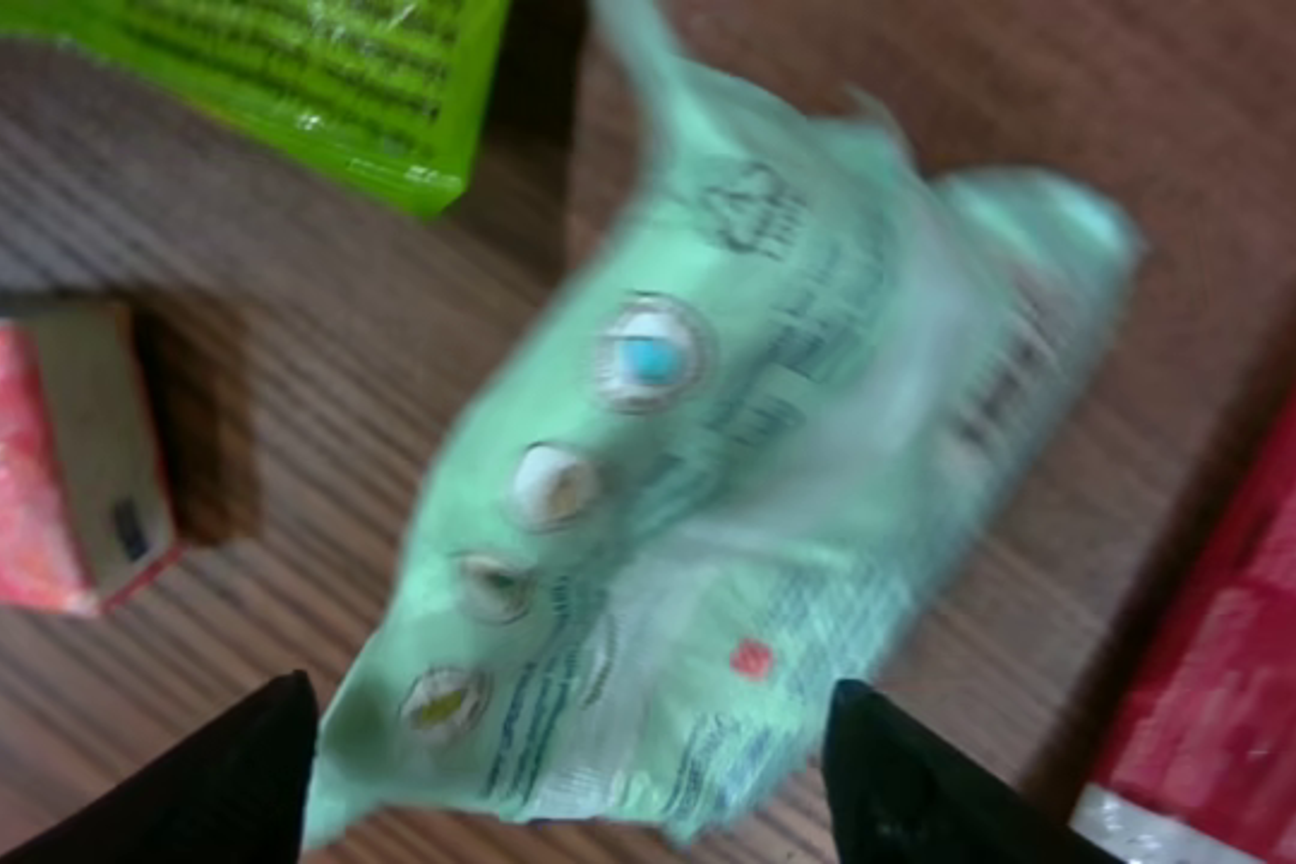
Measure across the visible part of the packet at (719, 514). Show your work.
Real size: about 11.5 cm
Opposite edges: (606, 816), (872, 111)
Size in pixels = sqrt((872 - 606)^2 + (816 - 111)^2) = 754 px
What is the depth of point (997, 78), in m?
0.11
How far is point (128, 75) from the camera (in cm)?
13.7
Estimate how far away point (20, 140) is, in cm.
14.4
